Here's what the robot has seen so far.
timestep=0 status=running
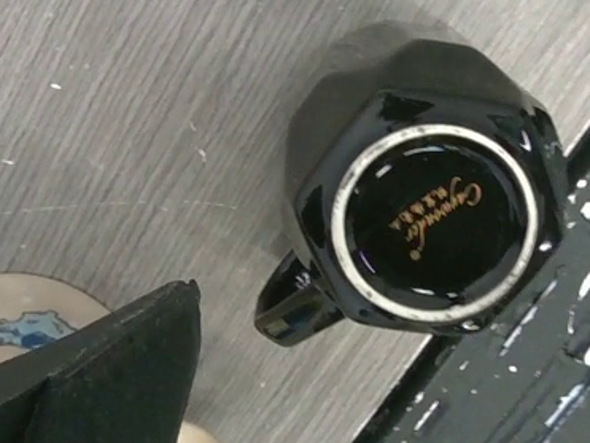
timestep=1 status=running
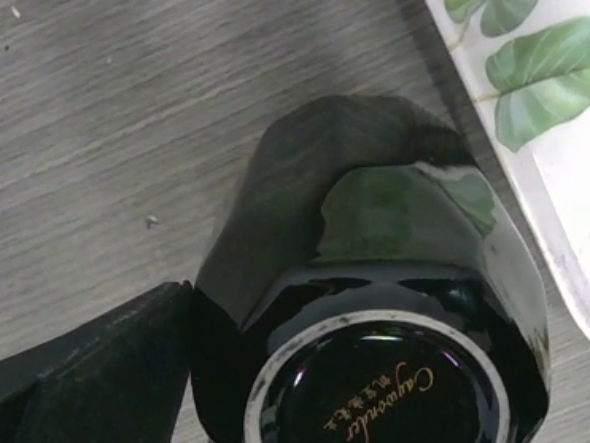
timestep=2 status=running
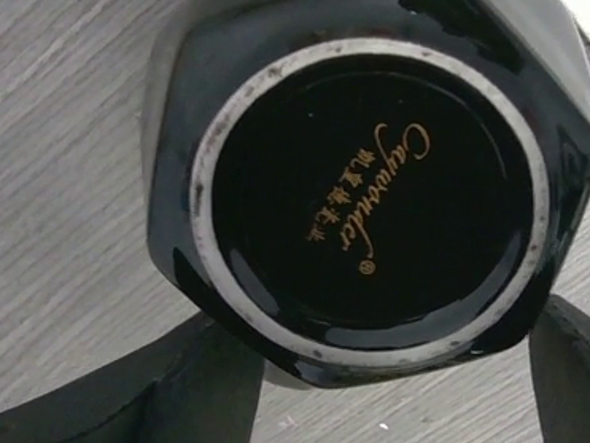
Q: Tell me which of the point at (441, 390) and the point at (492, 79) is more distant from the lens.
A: point at (441, 390)
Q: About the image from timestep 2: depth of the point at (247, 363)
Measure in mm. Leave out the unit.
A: 137
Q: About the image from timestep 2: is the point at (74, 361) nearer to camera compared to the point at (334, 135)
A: No
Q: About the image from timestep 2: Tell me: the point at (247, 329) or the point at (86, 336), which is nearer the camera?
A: point at (247, 329)
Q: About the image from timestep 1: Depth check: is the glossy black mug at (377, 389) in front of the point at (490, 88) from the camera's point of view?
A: Yes
